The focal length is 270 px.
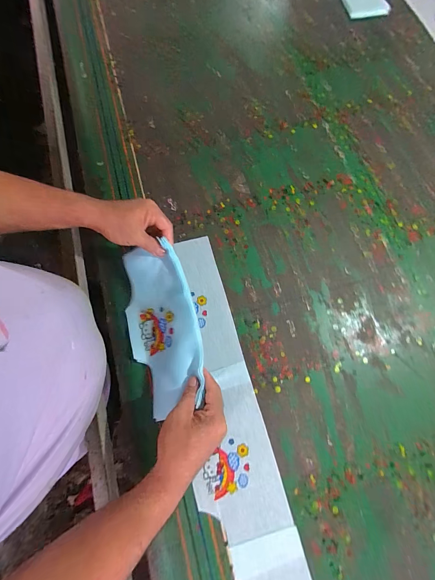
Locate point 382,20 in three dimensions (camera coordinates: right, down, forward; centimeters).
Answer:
(45.6, -74.6, 67.0)

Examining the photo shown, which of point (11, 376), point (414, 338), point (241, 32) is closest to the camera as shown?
point (11, 376)

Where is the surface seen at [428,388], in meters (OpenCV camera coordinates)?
(0.373, 0.169, 0.520)

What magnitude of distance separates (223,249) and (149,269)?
0.507ft

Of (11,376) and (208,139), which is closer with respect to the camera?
(11,376)

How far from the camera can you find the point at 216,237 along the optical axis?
21.75 inches

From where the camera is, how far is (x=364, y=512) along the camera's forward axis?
48.3 centimetres

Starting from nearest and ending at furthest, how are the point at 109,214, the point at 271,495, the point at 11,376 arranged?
1. the point at 11,376
2. the point at 109,214
3. the point at 271,495

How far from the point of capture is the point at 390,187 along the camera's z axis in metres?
0.586

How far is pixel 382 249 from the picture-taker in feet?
1.844

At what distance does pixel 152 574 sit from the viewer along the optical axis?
0.468m

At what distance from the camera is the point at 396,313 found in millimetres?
539

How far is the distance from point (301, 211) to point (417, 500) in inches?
20.73

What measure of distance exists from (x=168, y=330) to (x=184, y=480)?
0.660ft

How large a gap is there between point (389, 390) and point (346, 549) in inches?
9.66

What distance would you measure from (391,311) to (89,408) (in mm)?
543

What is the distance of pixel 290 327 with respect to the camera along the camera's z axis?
52.9cm

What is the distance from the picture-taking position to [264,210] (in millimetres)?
569

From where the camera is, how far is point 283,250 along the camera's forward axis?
55.6 cm

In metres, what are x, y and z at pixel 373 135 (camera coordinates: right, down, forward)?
(0.369, -0.372, 0.610)

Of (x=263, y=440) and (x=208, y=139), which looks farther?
(x=208, y=139)

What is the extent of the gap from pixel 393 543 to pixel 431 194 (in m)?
0.639
